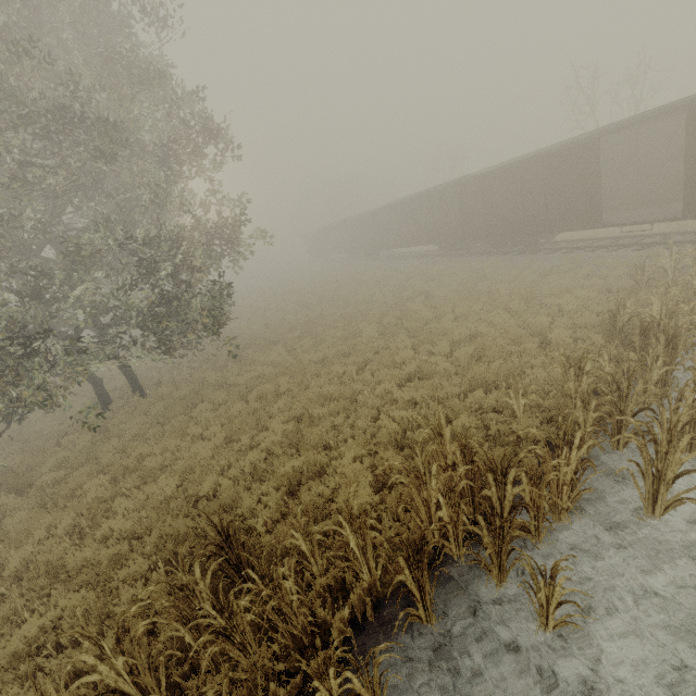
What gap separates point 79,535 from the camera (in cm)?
759

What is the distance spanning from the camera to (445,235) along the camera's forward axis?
24297 millimetres

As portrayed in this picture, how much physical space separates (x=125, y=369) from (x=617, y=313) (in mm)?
17771

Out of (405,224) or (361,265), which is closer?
(405,224)

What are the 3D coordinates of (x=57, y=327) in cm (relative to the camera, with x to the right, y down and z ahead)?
(-1159, -80, 1386)

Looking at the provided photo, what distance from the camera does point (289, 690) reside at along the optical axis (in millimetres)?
3982

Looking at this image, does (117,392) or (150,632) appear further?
(117,392)

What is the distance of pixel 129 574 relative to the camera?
19.2 feet

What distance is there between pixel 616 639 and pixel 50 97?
60.7 ft

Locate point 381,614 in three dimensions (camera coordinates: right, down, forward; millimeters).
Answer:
(444, 3572, 4656)

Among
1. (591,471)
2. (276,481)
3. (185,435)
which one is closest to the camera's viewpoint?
(591,471)

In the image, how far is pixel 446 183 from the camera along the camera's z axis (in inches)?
916

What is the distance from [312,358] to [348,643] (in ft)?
32.4

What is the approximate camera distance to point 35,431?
1536 cm

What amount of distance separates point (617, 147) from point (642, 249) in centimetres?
573

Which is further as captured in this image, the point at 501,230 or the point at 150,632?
the point at 501,230

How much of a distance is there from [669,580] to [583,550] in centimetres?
88

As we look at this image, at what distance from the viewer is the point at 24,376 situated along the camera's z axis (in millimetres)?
8742

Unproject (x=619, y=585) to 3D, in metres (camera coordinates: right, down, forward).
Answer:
(3.41, 2.98, 4.37)

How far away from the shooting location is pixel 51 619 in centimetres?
548

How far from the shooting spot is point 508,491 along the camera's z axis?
4527mm

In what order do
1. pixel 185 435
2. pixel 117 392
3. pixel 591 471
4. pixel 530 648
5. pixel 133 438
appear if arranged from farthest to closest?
pixel 117 392 > pixel 133 438 > pixel 185 435 > pixel 591 471 > pixel 530 648

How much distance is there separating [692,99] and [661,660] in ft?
51.2
